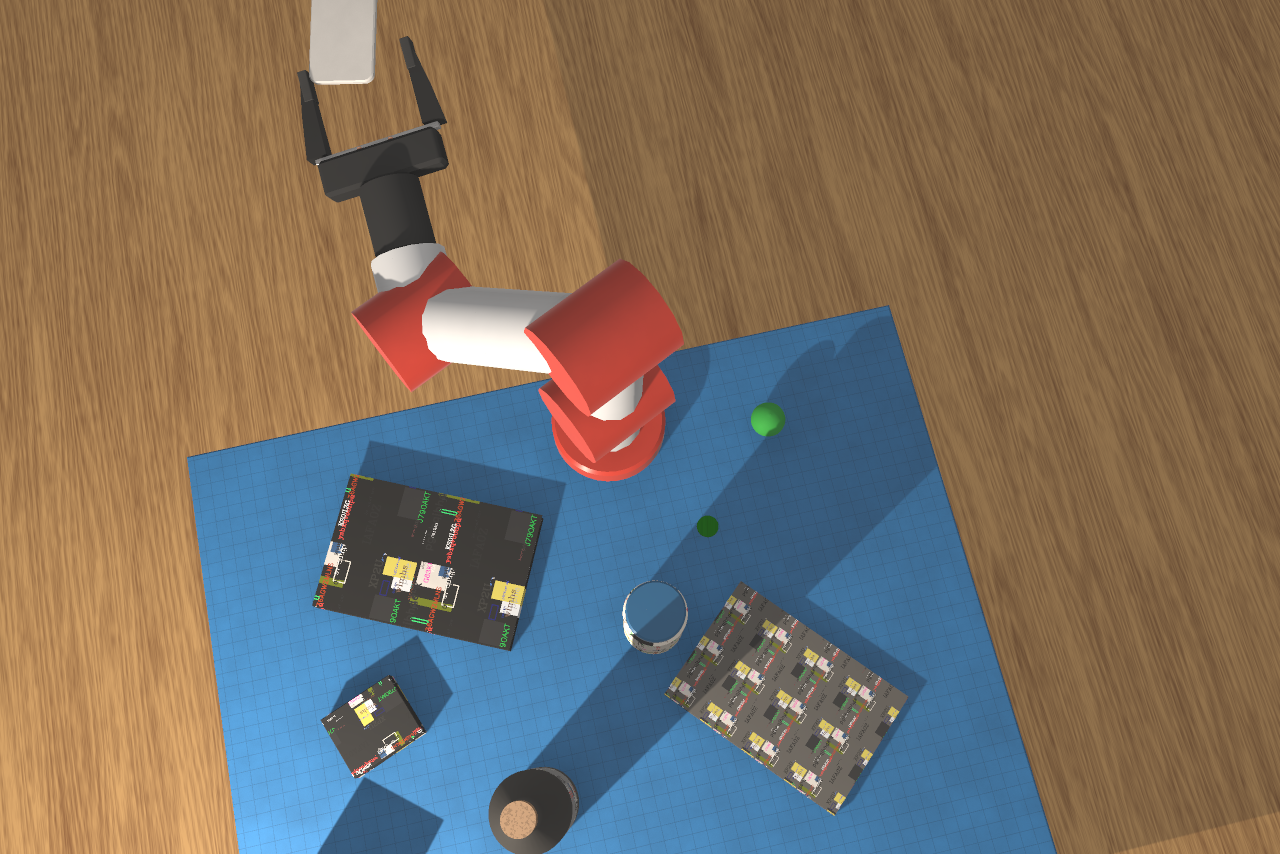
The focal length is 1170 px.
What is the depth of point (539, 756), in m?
1.27
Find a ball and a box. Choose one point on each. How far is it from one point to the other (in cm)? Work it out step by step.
Ball: at (768, 419), depth ≈ 133.1 cm
Box: at (373, 726), depth ≈ 124.9 cm
Offset in the image plane ≈ 54.3 cm
Depth offset = 133.1 − 124.9 = 8.2 cm
Total distance = √(offset in the image plane² + depth offset²) = √(54.3² + 8.2²) = 54.9 cm
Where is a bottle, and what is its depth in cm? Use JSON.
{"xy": [533, 810], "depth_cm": 96.7}
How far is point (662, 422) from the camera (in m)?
1.33
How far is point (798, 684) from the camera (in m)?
1.28
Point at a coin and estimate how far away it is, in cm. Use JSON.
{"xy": [707, 526], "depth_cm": 133.5}
